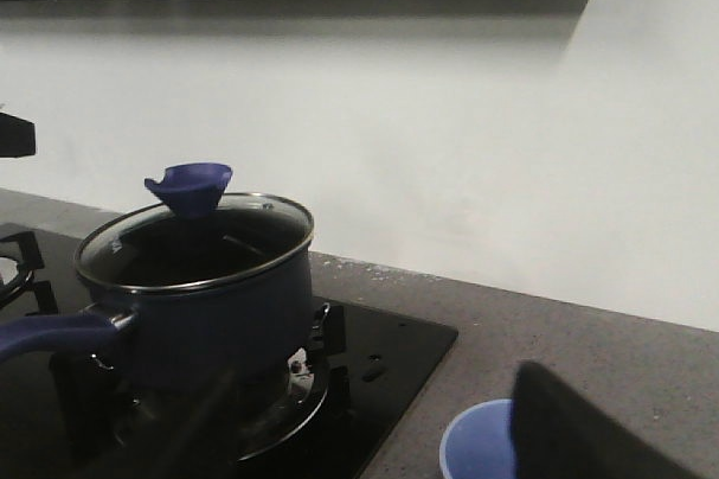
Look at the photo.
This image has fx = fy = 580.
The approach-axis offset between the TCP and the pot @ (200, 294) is 23.4 cm.
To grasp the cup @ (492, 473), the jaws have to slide right.
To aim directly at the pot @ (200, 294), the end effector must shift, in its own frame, down.
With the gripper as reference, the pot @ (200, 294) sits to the left.
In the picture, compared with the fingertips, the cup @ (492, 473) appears lower.
